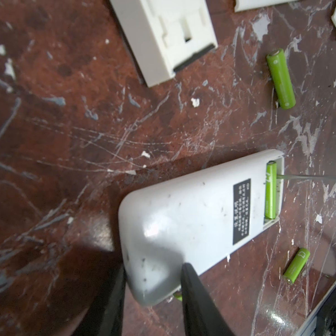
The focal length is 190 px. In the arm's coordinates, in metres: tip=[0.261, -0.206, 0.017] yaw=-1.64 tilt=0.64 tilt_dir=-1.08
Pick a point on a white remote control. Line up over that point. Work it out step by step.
White remote control: pixel (190, 221)
Spot straight below the gripper: (151, 276)
Gap right in the picture: about 0.017 m
Gap up in the picture: about 0.025 m
Picture right, in the arm's axes = (cos(yaw), sin(yaw)) = (cos(-1.64), sin(-1.64)) = (-0.069, -0.998)
Picture up, in the arm's axes = (-sin(yaw), cos(yaw)) = (0.998, -0.069)
Move = gap right * picture right + gap up * picture up = 0.017 * (-0.069, -0.998) + 0.025 * (0.998, -0.069) = (0.024, -0.019) m
Target = tip + move = (0.261, -0.206) + (0.024, -0.019) = (0.285, -0.225) m
Distance to move = sqrt(0.024^2 + (-0.019)^2) = 0.031 m
Lined up already (within 0.02 m)? 0.031 >= 0.02, so no
